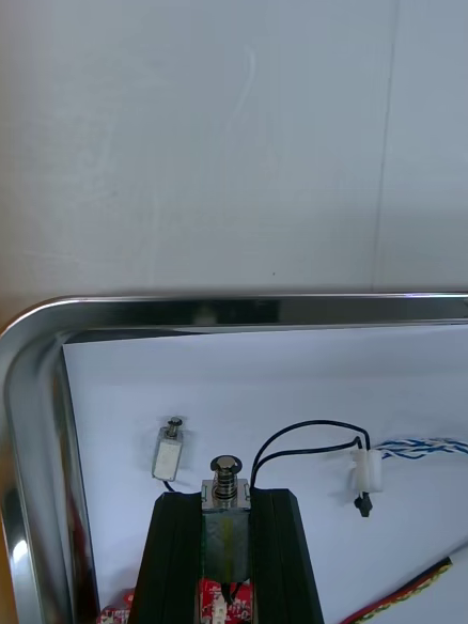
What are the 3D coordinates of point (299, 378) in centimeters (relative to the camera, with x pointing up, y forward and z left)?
(-3.1, 19.3, -3.0)

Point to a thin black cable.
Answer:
(318, 422)

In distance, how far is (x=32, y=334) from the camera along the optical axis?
0.15m

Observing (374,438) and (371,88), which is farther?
(374,438)

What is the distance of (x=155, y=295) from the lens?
17.7cm

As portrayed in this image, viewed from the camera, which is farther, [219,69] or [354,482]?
[354,482]

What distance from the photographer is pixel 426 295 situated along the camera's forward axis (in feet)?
0.52

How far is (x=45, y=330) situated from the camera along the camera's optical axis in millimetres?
147

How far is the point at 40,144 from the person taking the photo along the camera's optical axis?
156mm

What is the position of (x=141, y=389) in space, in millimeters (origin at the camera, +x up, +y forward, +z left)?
(-34, 186, 41)

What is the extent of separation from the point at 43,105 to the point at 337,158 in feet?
0.38

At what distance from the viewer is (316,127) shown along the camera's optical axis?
0.17m

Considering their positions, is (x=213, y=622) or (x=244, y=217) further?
(x=213, y=622)

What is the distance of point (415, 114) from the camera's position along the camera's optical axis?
168 millimetres

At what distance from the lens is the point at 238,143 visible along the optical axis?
0.16 m

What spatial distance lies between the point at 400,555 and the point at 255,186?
0.698ft

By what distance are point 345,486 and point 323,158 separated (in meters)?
0.16

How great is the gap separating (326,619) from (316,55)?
0.29 meters
